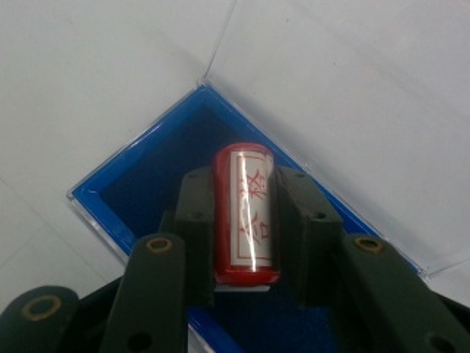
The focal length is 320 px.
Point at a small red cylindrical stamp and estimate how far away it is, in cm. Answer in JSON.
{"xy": [244, 243], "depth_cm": 8.8}
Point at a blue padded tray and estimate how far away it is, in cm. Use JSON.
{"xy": [124, 196], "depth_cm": 13.9}
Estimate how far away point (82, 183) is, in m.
0.14
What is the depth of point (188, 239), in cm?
7.5
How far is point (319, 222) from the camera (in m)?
0.07
